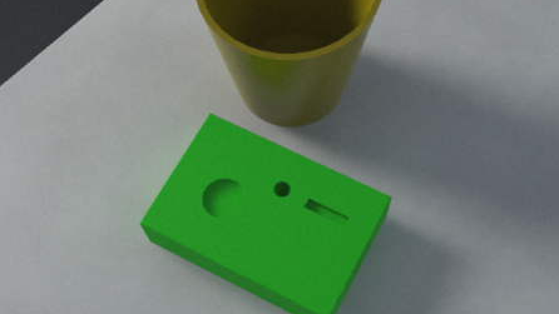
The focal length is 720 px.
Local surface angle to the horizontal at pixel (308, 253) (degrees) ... 0°
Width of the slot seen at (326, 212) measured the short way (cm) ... 0.5 centimeters
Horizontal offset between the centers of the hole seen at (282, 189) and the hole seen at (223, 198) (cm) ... 2.7 centimeters
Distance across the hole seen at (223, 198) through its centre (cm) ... 2.0 centimeters
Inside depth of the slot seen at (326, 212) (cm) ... 0.3 centimeters
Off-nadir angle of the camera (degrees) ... 26°
